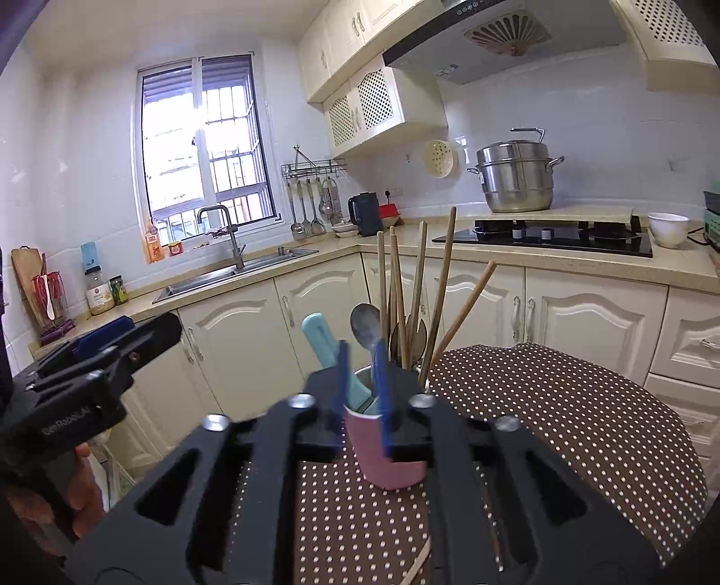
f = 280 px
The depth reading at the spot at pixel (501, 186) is 81.0 cm.
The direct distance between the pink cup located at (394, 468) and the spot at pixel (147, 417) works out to 122.3 cm.
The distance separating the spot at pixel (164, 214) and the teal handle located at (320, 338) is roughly 169.9 cm.
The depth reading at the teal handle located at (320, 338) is 23.0 cm.
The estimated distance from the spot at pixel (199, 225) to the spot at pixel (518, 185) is 166.3 cm.
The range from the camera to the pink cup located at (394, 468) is 21.0 cm.
